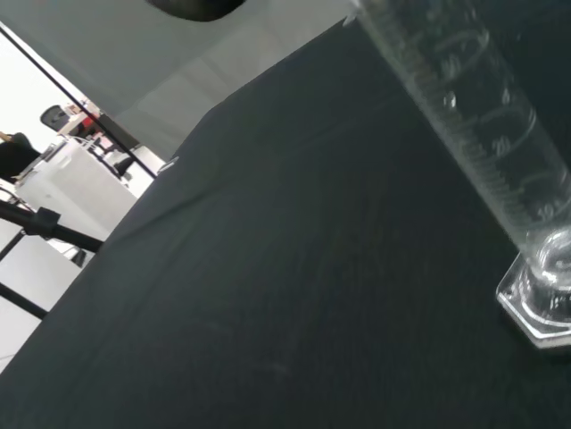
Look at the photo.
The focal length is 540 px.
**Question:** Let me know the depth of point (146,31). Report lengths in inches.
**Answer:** 80

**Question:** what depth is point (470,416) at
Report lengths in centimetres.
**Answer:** 20

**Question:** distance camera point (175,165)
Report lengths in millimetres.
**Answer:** 827

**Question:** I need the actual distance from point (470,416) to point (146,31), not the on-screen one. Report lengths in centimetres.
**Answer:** 207

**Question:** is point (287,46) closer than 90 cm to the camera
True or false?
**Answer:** false

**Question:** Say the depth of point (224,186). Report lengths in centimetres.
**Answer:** 59

